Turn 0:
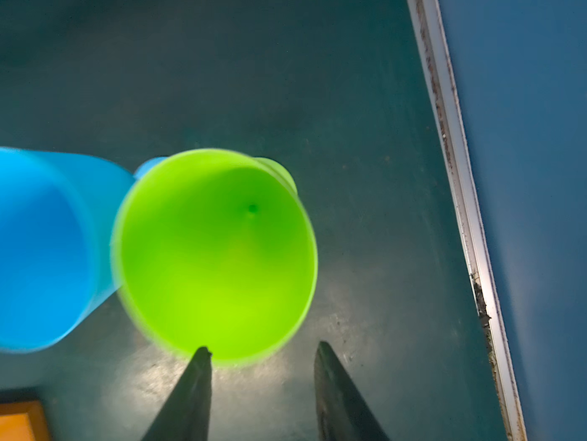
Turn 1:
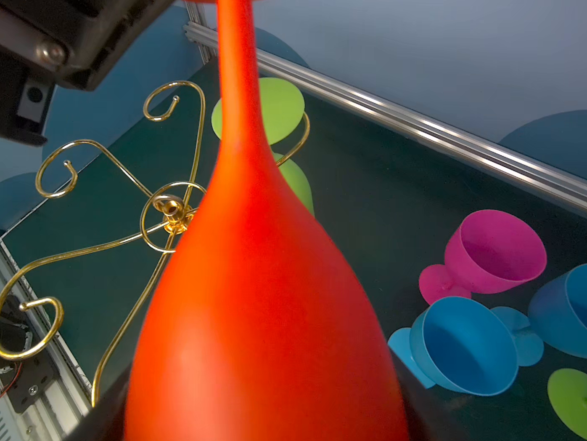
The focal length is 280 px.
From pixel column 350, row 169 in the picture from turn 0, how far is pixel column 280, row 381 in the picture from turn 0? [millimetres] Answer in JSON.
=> {"result_mm": 219}
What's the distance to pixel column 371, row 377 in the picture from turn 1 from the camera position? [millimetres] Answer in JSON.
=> {"result_mm": 67}
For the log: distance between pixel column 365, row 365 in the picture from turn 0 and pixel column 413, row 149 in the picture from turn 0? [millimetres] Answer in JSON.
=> {"result_mm": 205}
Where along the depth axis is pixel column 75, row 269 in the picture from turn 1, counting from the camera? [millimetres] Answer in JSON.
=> {"result_mm": 525}
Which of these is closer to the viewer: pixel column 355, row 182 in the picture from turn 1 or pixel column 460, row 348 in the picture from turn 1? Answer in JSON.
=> {"result": "pixel column 460, row 348 in the picture from turn 1"}
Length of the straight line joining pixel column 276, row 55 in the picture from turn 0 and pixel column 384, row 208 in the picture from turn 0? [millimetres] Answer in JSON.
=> {"result_mm": 164}
